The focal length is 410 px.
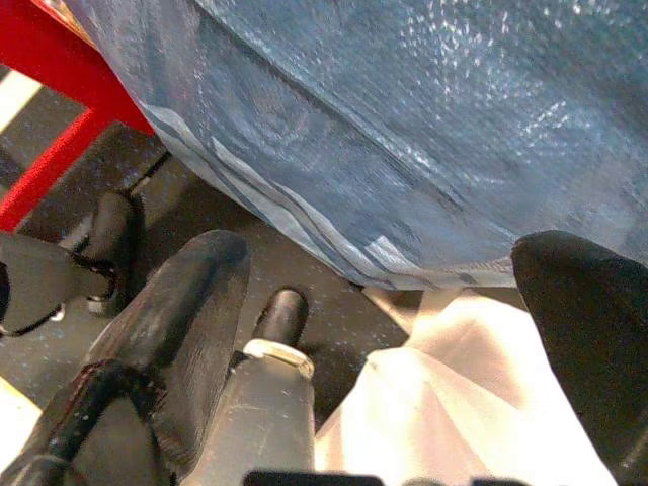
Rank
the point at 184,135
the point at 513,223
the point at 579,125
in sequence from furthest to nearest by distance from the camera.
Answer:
1. the point at 184,135
2. the point at 513,223
3. the point at 579,125

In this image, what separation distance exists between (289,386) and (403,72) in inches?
8.33

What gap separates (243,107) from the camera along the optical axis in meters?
0.228

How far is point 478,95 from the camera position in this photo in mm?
136

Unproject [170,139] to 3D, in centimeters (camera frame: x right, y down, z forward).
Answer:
(-14.2, -9.2, 37.9)

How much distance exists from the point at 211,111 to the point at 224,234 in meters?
0.195

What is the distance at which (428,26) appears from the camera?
0.129 m

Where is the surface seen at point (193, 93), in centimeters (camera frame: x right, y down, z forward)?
(-8.2, -9.1, 25.8)

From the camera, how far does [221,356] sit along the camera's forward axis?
0.078m

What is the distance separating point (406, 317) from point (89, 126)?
0.585 metres

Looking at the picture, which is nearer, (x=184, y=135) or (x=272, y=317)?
(x=184, y=135)

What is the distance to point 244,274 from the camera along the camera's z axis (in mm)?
93

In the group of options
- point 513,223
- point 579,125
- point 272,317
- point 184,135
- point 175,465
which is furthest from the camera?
point 272,317

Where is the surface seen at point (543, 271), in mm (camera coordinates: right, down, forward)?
(48, 7, 89)

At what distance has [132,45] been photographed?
26.9cm

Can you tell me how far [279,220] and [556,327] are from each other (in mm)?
340

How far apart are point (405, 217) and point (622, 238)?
0.318 ft

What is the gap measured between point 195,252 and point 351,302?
645 mm

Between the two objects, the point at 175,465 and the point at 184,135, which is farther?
the point at 184,135

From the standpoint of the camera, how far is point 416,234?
237mm

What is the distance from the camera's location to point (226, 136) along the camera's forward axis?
278 mm

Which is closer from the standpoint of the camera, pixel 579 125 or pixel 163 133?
pixel 579 125

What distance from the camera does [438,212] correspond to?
0.657ft
